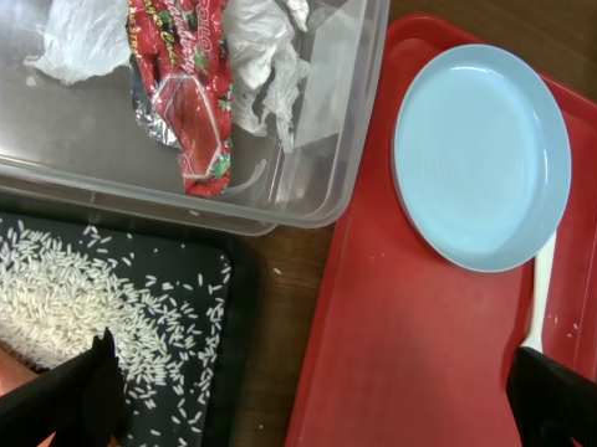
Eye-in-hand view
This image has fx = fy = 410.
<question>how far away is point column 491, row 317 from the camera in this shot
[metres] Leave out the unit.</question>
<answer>0.342</answer>
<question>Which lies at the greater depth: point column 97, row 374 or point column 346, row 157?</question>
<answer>point column 346, row 157</answer>
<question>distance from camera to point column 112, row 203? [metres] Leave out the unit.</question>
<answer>0.244</answer>
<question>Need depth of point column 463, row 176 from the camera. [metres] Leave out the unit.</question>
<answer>0.331</answer>
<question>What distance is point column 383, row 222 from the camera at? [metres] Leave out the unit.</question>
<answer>0.309</answer>
